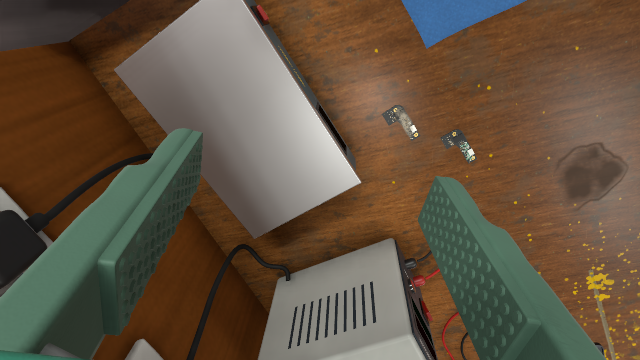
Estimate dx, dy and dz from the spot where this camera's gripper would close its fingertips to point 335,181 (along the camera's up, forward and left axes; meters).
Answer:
(-0.003, 0.205, -0.016)

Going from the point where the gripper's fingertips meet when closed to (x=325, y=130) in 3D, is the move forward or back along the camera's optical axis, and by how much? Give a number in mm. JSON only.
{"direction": "forward", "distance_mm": 183}

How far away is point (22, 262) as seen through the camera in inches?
8.61

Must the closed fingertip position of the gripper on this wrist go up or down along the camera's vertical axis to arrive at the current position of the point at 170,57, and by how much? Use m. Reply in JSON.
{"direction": "up", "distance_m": 0.101}

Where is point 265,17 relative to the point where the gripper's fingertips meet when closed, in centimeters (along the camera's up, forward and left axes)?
(13.6, 16.7, 4.5)

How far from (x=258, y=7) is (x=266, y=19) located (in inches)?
0.44

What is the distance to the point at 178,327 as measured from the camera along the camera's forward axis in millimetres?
354

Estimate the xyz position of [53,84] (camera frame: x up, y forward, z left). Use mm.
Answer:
(86, 331, 239)

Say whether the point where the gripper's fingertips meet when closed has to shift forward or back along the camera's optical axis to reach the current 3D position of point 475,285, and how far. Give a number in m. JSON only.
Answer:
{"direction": "back", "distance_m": 0.041}

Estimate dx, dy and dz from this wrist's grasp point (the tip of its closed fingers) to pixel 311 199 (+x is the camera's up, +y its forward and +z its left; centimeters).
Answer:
(-2.1, 21.5, 0.8)

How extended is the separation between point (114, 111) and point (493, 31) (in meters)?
0.39

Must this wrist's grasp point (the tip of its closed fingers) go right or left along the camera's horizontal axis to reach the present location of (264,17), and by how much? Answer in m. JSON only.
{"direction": "left", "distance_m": 0.046}

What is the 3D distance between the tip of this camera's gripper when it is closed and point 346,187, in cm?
20.8

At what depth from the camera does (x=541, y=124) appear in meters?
0.37

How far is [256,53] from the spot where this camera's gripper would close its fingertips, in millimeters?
195

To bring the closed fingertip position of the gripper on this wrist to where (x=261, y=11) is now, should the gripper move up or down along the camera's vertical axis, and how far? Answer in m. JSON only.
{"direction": "up", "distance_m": 0.141}

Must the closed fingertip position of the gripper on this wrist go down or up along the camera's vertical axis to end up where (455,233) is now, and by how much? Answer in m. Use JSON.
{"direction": "down", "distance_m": 0.019}

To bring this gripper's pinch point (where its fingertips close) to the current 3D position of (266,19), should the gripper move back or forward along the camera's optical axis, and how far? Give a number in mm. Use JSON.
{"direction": "forward", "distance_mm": 168}

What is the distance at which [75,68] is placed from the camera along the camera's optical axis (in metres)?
0.36
